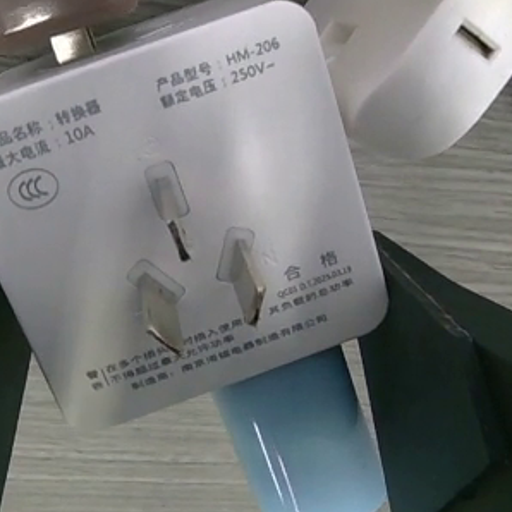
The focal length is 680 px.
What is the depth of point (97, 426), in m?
0.111
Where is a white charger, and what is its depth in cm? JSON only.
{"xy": [425, 35], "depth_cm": 11.2}
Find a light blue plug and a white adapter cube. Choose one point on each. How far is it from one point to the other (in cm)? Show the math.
Light blue plug: pixel (296, 421), depth ≈ 12.0 cm
White adapter cube: pixel (158, 189), depth ≈ 10.2 cm
Offset across the image ≈ 4.8 cm
Depth offset = 12.0 - 10.2 = 1.8 cm
Total distance = √(offset across the image² + depth offset²) = √(4.8² + 1.8²) = 5.1 cm
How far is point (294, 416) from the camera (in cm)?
12.0
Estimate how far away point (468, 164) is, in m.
0.175
